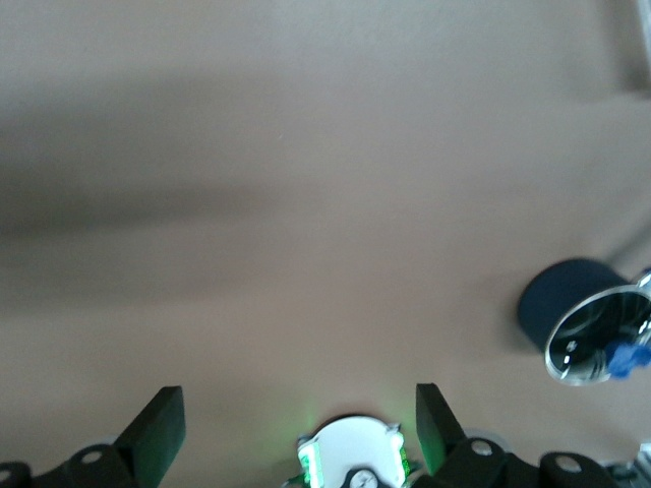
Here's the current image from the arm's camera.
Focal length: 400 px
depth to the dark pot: 57.8 centimeters
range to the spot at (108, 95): 40.5 centimeters
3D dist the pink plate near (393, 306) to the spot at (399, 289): no pink plate in view
